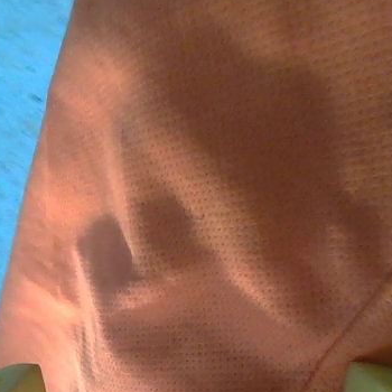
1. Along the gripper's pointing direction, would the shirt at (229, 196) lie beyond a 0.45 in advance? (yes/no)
yes
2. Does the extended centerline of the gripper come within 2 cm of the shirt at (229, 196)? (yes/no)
no
